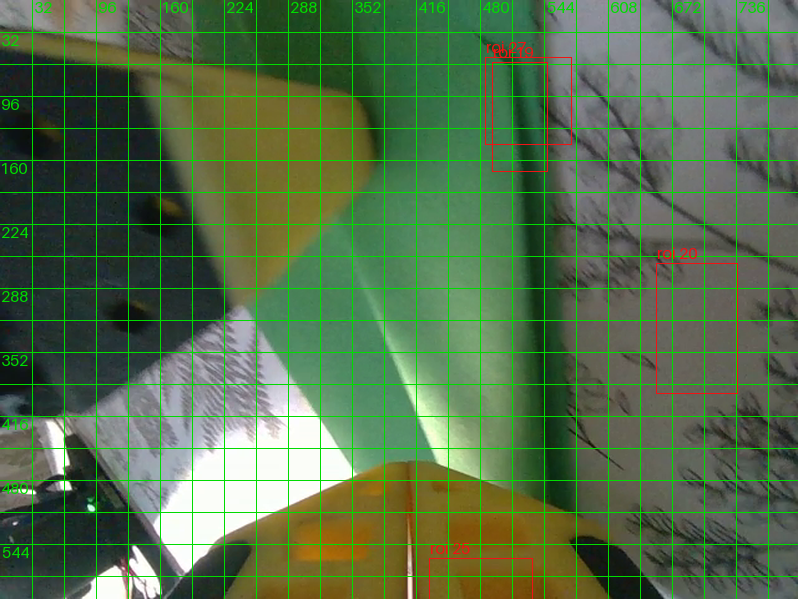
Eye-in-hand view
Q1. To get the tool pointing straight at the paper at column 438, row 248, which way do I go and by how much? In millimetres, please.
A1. right by 6 millimetres and up by 42 millimetres

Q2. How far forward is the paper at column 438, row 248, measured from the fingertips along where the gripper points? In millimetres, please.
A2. 17 millimetres

